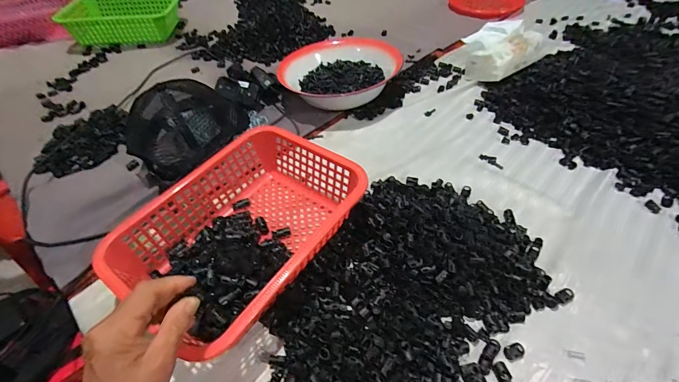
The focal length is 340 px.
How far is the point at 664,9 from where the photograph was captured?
976 mm

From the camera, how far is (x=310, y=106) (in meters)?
0.70

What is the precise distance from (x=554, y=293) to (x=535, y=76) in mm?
459

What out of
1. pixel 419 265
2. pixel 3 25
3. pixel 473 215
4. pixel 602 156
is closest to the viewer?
pixel 419 265

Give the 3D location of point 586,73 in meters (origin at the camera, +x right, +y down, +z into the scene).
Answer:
(0.467, -0.221, 0.648)

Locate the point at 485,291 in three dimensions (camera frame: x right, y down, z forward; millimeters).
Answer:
(174, 120, 411)

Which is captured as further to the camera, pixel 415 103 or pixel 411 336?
pixel 415 103

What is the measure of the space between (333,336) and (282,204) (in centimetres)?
22.3

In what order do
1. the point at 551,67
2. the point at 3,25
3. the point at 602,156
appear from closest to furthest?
1. the point at 602,156
2. the point at 551,67
3. the point at 3,25

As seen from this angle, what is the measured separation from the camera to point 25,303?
2.085 ft

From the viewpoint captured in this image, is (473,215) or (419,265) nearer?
(419,265)

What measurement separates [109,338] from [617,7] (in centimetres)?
142.1

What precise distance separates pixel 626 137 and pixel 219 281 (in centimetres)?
66.6

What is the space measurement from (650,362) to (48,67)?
1271 millimetres

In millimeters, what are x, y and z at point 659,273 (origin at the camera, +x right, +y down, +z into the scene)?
(410, 105, 439)

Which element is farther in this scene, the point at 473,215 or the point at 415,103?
the point at 415,103

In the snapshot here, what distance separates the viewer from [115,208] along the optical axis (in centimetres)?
54.4

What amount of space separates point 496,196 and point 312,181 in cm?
28.7

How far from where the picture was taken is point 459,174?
571mm

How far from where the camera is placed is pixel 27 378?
0.57 metres

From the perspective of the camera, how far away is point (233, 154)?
516mm

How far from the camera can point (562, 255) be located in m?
0.46

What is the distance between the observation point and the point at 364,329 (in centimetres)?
39.6
